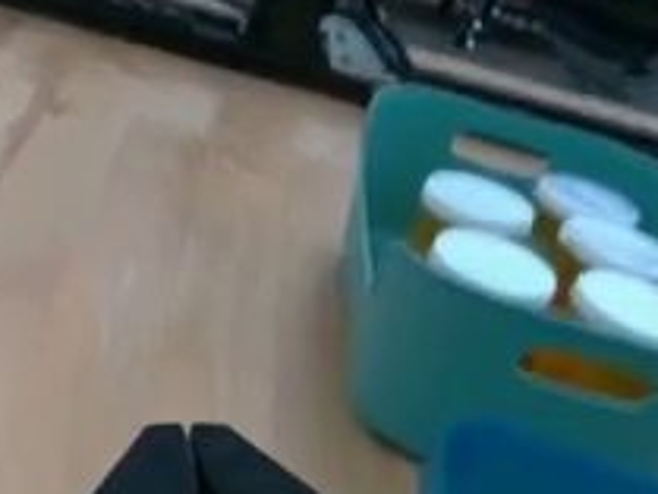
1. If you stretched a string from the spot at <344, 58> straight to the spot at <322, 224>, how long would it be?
231 mm
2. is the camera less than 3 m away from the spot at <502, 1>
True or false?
false
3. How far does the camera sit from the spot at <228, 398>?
Around 382 mm.
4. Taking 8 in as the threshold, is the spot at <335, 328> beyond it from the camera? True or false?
true
